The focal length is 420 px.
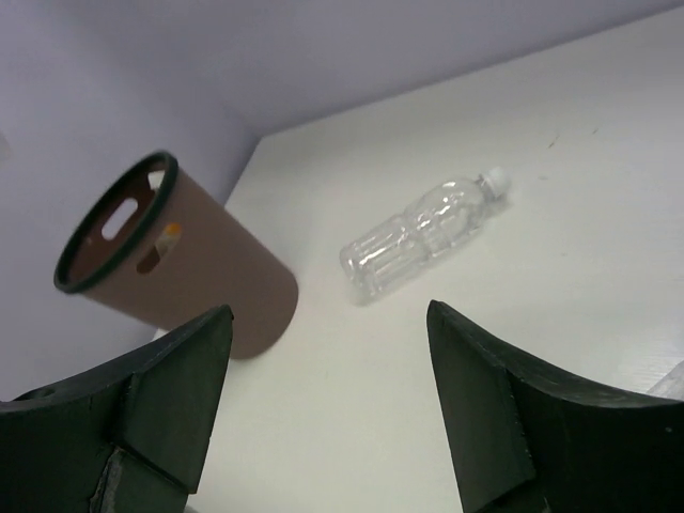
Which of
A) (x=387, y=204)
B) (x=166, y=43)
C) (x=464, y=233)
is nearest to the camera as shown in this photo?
(x=464, y=233)

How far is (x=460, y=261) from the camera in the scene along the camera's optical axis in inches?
18.78

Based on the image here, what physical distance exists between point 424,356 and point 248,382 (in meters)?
0.26

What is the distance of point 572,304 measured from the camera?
0.38 metres

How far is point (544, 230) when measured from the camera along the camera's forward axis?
17.22 inches

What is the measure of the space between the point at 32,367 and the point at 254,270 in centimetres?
42.8

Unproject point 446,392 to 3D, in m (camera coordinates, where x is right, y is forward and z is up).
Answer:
(0.030, 0.124, -0.039)

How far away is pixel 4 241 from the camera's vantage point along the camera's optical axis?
635 mm

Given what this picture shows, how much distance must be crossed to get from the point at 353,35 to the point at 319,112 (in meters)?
0.21

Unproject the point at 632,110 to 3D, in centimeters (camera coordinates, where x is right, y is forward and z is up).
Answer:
(31.6, 45.8, 16.3)

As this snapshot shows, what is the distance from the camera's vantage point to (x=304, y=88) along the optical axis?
2.731 ft

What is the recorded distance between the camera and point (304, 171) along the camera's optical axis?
2.592 feet

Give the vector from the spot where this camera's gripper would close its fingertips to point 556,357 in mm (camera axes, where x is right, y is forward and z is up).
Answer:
(189, 215, -66)

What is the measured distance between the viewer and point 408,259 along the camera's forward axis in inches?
19.87

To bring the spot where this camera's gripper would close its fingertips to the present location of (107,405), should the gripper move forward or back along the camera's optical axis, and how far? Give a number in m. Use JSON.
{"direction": "back", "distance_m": 0.076}

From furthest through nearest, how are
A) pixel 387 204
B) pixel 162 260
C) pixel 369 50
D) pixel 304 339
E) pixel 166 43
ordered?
1. pixel 166 43
2. pixel 369 50
3. pixel 387 204
4. pixel 304 339
5. pixel 162 260

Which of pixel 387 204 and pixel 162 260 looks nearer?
pixel 162 260

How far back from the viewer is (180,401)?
4.06 inches

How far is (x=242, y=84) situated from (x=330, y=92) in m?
0.20

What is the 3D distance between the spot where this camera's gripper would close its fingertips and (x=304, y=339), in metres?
0.41

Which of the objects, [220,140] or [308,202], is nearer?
[308,202]

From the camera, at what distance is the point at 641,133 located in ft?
1.43

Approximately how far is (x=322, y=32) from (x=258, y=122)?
31.7cm

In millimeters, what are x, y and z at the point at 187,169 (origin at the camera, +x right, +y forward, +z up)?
(-324, 871, 187)

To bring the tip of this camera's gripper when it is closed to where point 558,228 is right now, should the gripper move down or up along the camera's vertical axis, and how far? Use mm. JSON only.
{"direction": "up", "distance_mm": 51}

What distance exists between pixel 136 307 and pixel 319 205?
0.34m

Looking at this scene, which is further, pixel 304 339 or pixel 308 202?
pixel 308 202
